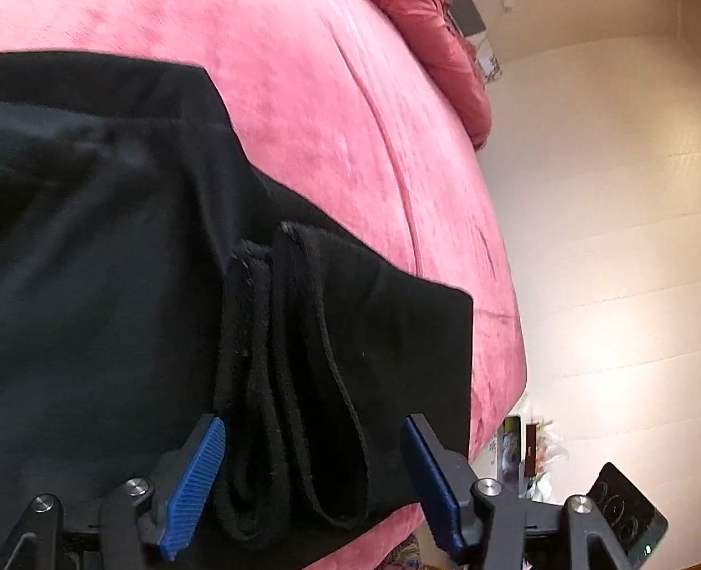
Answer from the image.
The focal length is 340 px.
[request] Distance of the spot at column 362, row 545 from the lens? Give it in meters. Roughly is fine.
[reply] 0.21 meters
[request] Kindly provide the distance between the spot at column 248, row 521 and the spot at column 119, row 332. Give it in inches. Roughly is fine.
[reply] 4 inches
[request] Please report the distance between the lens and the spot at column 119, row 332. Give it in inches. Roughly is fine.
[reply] 4 inches
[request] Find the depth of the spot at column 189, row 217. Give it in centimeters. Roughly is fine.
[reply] 15 centimeters
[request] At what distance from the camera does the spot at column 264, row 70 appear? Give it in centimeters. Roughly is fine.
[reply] 24 centimeters
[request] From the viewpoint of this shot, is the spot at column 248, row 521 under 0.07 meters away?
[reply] Nope
